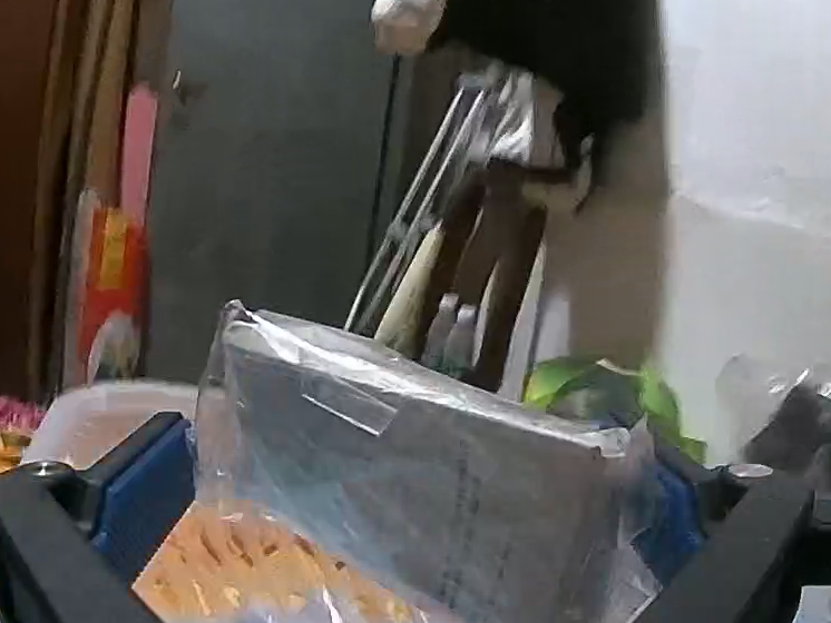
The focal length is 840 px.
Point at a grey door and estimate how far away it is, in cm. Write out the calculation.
Position in the image: (273, 73)
Edge pixels: (162, 77), (388, 106)
Span in the image = sqrt((388 - 162)^2 + (106 - 77)^2) = 228 px
Physical span: about 75.7 cm
Depth = focal length * physical span / span in the image = 840 * 75.7 / 228 = 278.9 cm
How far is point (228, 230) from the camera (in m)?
2.67
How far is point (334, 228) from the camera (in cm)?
279.3
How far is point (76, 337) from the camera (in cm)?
240.7
